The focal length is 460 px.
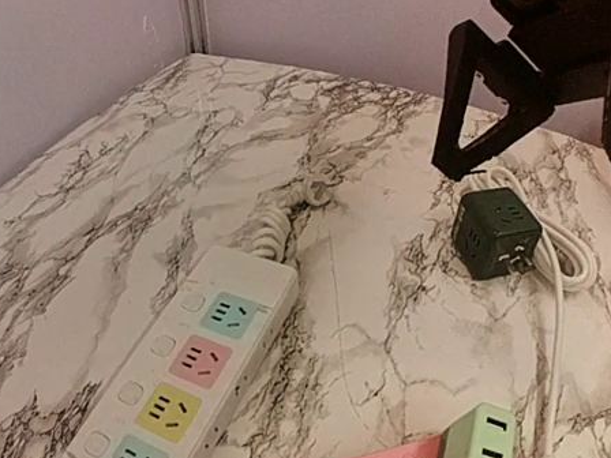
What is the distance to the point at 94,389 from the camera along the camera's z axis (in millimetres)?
306

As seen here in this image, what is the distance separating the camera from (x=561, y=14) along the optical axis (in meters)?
0.169

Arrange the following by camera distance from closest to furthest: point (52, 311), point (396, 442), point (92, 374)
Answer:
point (396, 442) < point (92, 374) < point (52, 311)

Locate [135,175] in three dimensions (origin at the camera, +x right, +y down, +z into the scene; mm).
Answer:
(-193, -64, 500)

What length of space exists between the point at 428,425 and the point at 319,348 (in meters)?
0.099

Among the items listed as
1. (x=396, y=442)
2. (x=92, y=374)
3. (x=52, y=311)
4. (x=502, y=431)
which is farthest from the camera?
(x=52, y=311)

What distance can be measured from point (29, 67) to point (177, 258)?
358 millimetres

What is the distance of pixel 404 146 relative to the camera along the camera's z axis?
0.535 meters

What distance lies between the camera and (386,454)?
232 millimetres

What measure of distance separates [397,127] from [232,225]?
0.261m

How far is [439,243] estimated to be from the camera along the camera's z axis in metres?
0.415

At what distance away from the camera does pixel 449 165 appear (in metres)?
0.206

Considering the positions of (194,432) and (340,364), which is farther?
(340,364)

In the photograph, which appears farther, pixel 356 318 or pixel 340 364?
pixel 356 318

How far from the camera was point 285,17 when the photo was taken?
0.705 metres

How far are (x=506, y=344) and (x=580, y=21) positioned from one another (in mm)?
252

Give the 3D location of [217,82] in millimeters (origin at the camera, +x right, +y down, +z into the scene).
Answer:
(-132, -225, 672)

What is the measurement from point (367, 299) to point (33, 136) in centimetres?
48.9

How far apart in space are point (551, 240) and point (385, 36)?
421 mm

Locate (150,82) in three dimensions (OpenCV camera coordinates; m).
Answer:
(-0.246, -0.239, 0.690)

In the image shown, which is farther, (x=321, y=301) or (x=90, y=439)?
(x=321, y=301)

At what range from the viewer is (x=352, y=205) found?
45.6cm

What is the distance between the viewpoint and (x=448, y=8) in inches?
23.12
